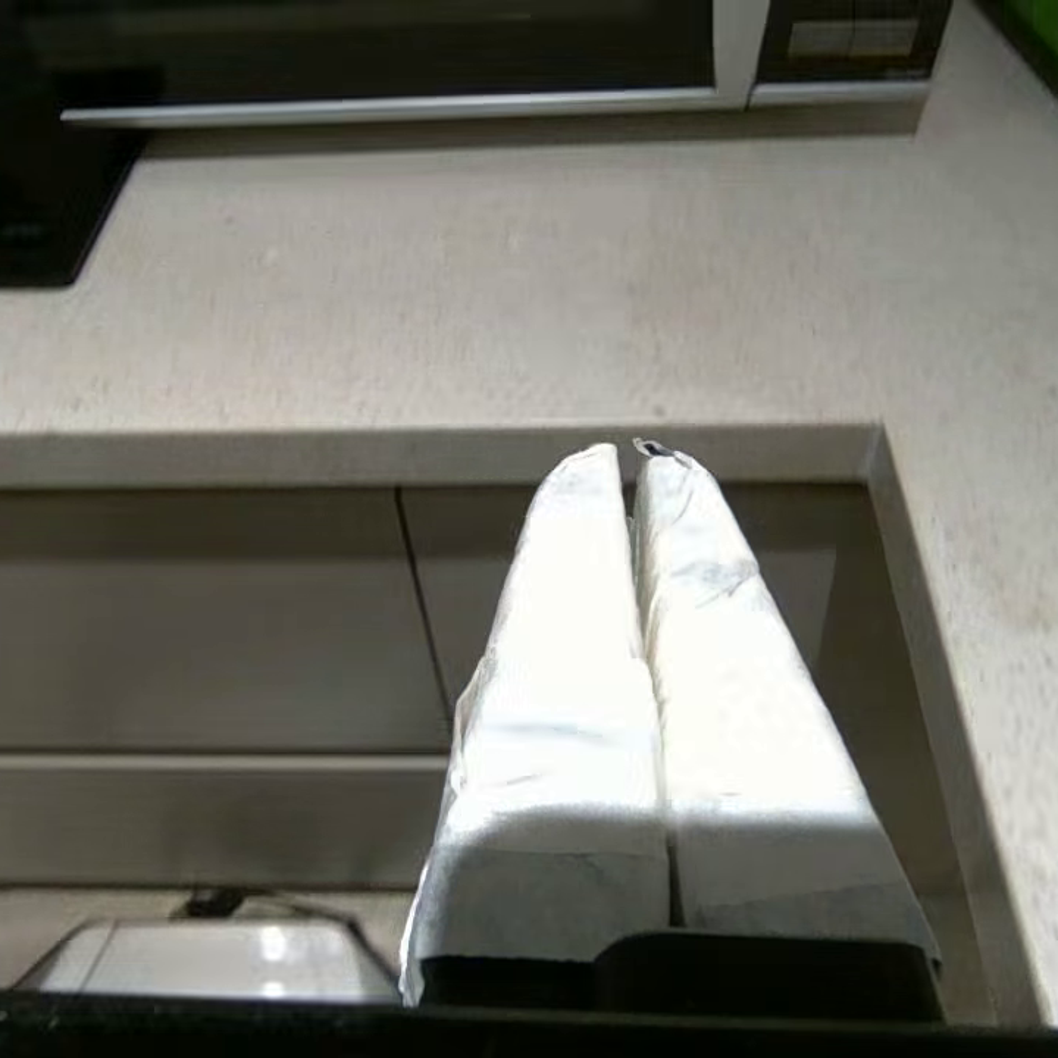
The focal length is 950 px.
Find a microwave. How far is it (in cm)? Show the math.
Position in the image: (160, 63)
Opposite edges: (40, 63), (932, 63)
Size in pixels = 932 - 40 = 892 px
Real size ≈ 47.2 cm
Distance = focal length * real size / size in pixels = 950 * 47.2 / 892 = 50.3 cm
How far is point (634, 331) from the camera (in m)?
0.451
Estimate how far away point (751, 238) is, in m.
0.490
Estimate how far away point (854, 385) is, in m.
0.424
